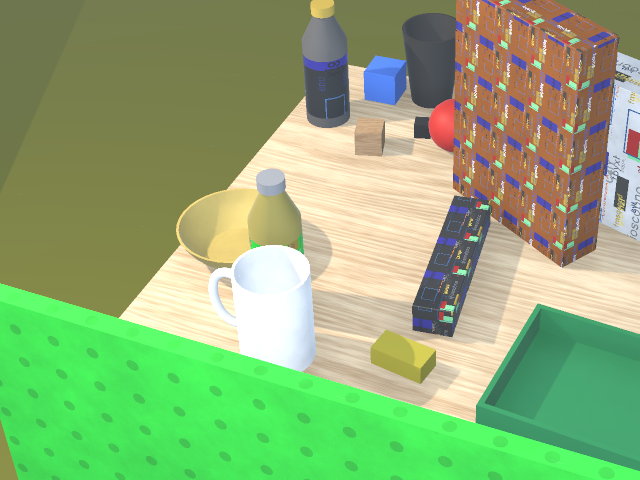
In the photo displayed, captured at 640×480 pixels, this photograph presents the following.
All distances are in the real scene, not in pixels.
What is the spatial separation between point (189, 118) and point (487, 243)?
1886 mm

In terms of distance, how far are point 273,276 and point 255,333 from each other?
0.076m

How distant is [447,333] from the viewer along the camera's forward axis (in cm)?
136.2

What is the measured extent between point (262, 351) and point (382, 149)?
42.1 cm

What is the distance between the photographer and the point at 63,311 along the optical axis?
1128mm

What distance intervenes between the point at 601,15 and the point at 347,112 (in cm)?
207.4

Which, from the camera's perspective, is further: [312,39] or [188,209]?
[312,39]

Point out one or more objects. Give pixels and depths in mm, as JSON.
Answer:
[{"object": "cube", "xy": [385, 80], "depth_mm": 1703}]

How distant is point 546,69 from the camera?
4.342 feet

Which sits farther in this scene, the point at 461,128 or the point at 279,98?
the point at 279,98

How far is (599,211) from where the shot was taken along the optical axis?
142.9 centimetres

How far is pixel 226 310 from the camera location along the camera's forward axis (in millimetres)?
1362

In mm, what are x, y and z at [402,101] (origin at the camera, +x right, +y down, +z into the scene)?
(112, -188, 1728)

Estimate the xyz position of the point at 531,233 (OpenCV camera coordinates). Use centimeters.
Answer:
(24.3, -0.7, 146.6)

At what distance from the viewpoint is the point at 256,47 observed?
352.8cm

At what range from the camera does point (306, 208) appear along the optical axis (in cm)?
155.4

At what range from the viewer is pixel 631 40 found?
3.456 m

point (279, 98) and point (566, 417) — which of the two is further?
point (279, 98)
